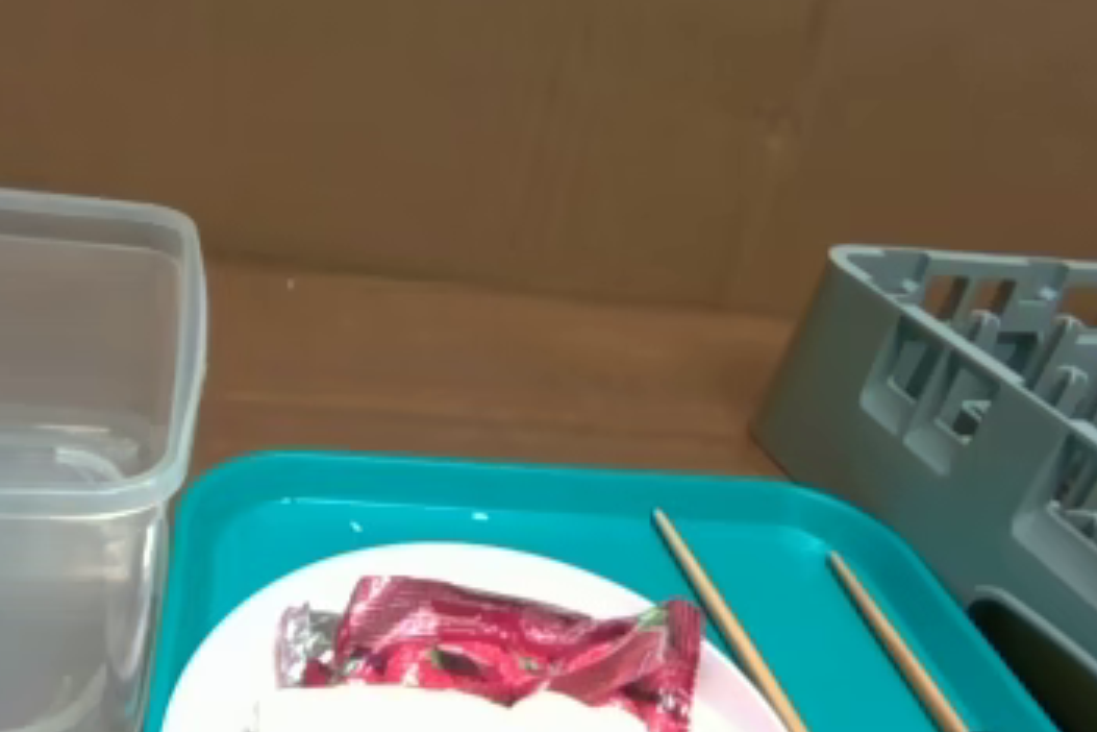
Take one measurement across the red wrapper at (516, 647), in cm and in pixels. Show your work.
Physical span: about 12.9 cm
Edge pixels: (286, 614), (694, 673)
Span in the image = sqrt((694 - 286)^2 + (673 - 614)^2) = 412 px
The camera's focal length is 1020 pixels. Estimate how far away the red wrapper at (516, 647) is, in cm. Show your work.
Distance = focal length * physical span / span in the image = 1020 * 12.9 / 412 = 31.9 cm
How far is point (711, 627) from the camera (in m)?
0.383
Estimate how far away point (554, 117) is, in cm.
58.9
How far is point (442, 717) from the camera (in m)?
0.270
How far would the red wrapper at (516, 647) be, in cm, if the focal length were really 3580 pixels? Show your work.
Distance = focal length * physical span / span in the image = 3580 * 12.9 / 412 = 112.1 cm
